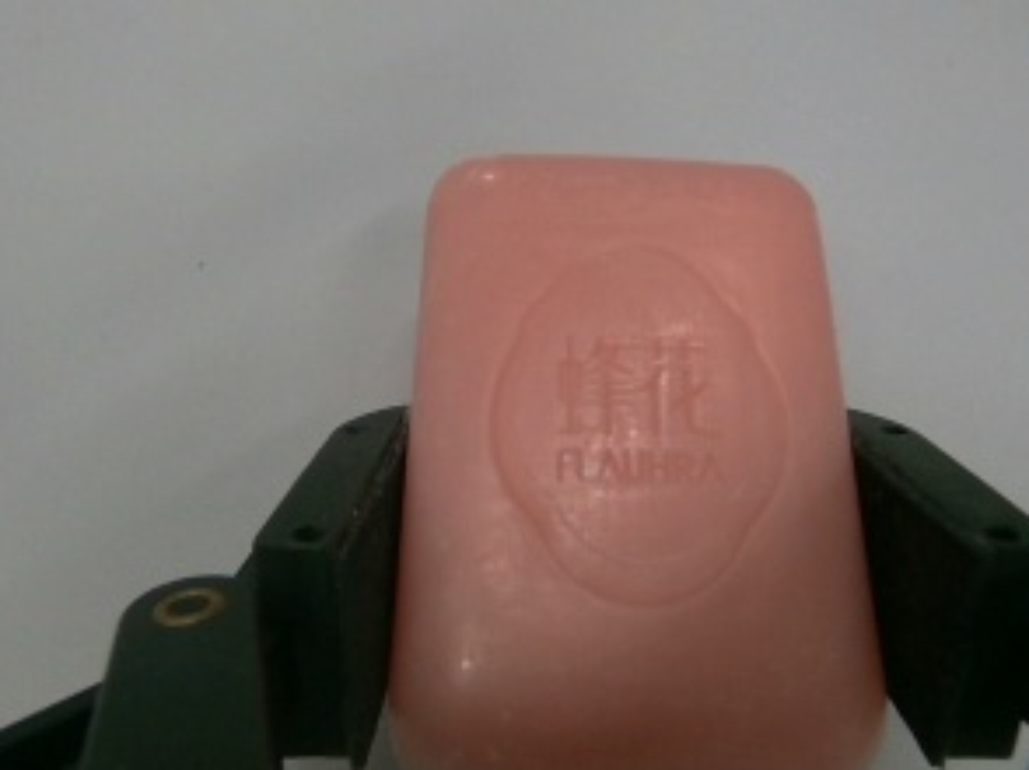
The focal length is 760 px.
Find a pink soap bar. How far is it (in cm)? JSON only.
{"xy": [635, 642], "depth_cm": 6.8}
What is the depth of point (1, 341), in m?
0.118
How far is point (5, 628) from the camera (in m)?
0.102
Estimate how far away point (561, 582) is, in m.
0.069
